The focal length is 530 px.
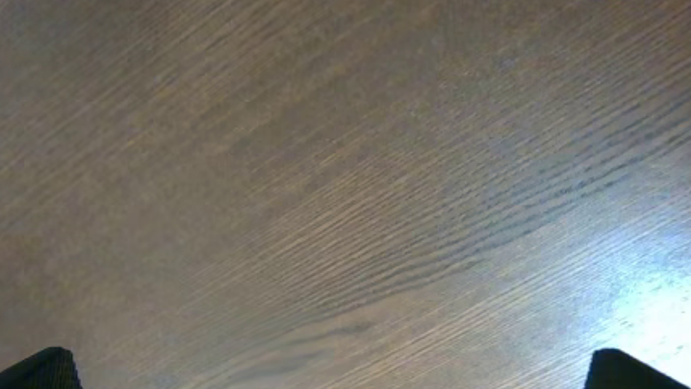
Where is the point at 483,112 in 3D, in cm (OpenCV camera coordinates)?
(7.5, -4.5, 28.6)

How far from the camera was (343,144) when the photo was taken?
296 mm

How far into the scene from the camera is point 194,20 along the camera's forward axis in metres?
0.291

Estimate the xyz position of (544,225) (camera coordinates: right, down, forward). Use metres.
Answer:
(0.111, 0.017, 0.294)

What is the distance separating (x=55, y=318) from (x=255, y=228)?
149mm

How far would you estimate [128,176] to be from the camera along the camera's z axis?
12.24 inches

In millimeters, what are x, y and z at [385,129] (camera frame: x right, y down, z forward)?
(22, -36, 293)

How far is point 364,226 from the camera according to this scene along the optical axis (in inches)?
11.95

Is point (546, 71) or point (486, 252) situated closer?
point (546, 71)

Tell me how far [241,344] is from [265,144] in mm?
125

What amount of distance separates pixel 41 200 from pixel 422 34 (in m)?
0.250

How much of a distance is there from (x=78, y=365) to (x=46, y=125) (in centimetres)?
15.6

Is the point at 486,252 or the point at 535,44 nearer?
the point at 535,44

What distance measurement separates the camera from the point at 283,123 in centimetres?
29.7

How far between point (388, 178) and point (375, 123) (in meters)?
0.032

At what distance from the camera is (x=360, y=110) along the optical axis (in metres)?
0.292

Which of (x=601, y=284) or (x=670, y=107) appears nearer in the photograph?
(x=670, y=107)

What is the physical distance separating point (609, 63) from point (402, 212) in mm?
134

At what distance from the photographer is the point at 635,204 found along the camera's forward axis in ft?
0.944

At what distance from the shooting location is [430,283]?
1.005 feet

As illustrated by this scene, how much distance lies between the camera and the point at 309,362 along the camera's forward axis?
1.056 feet
